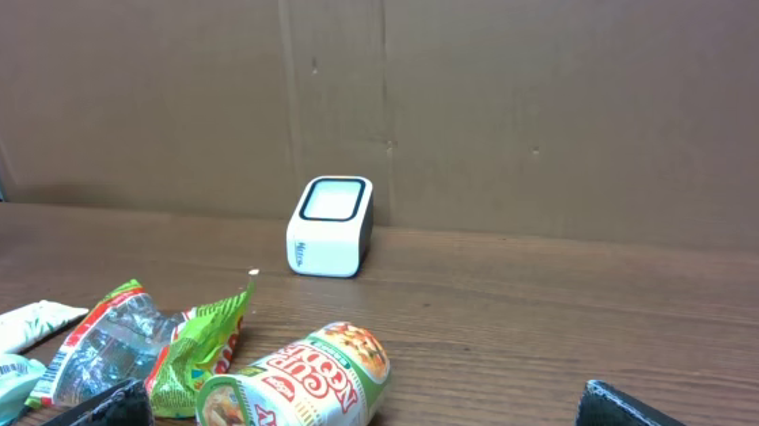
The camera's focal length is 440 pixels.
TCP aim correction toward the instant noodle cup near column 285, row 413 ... left 4.0 cm and down 10.6 cm
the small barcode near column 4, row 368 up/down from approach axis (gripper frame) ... down 16.3 cm
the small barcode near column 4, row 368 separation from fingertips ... 38.3 cm
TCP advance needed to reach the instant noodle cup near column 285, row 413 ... 10.0 cm
